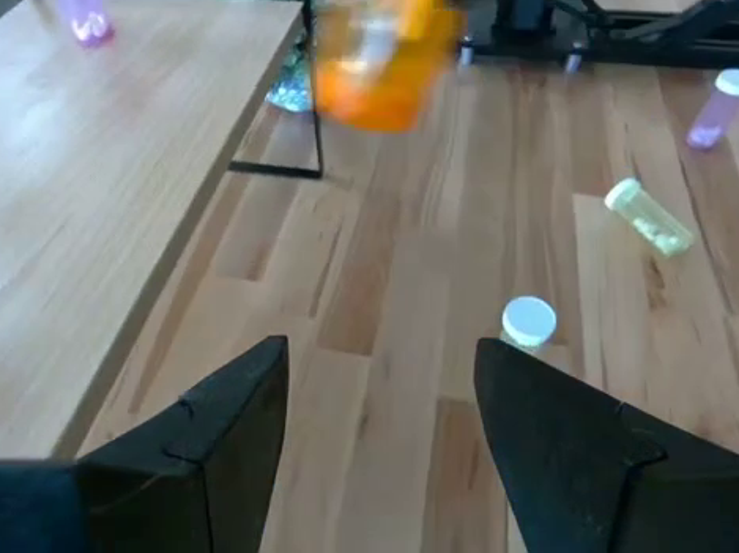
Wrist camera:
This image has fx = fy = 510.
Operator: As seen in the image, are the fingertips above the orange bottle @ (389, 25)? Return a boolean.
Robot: False
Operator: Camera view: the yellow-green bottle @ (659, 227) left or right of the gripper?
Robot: right
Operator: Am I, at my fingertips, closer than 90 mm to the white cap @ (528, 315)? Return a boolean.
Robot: False
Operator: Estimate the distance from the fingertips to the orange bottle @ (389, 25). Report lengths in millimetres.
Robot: 81
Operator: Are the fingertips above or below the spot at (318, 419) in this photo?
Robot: Above
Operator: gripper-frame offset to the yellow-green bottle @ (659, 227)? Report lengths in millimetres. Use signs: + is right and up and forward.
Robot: 219, -39, 265
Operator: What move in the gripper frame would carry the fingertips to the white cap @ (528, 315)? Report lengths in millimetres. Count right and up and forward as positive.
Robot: 87, -58, 152
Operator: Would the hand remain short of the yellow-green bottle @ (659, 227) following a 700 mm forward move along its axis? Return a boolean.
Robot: False
